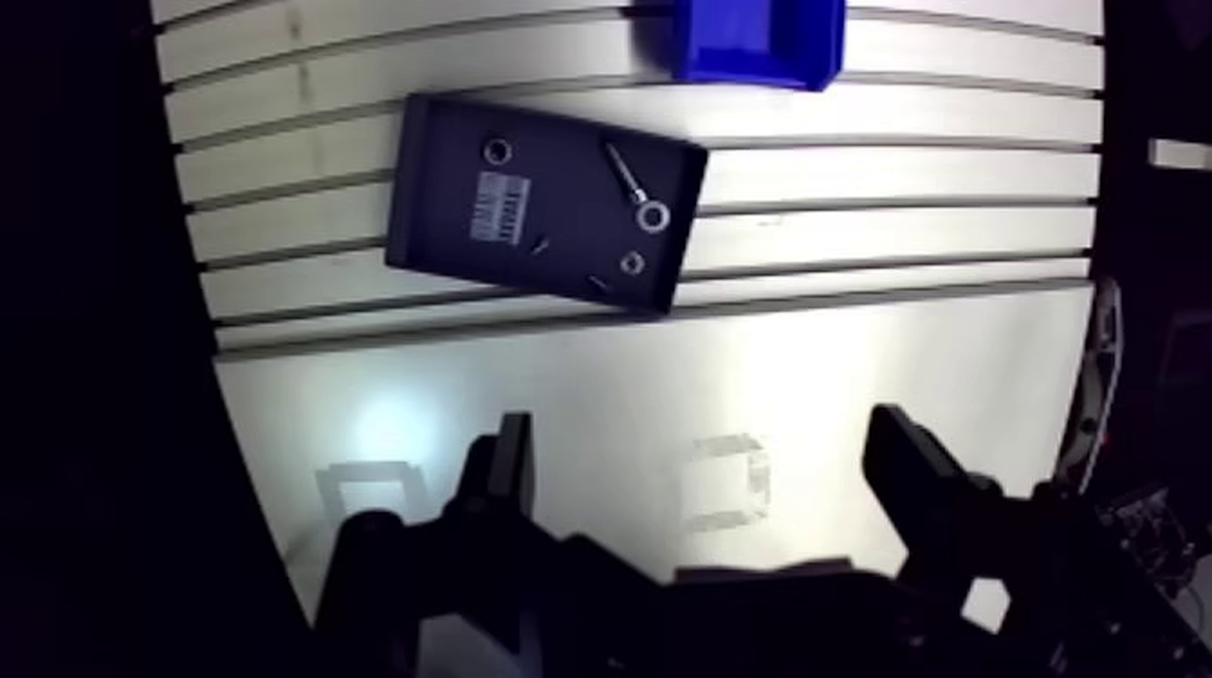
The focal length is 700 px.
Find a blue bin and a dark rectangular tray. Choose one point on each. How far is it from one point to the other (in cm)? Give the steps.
Blue bin: at (751, 40), depth ≈ 45.1 cm
Dark rectangular tray: at (482, 213), depth ≈ 49.2 cm
Gap across the image ≈ 22.9 cm
Depth gap = 49.2 - 45.1 = 4.1 cm
Distance = sqrt(gap across the image^2 + depth gap^2) = sqrt(22.9^2 + 4.1^2) = 23.3 cm
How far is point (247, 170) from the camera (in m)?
0.475
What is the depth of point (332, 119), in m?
0.470
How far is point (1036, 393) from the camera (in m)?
0.562
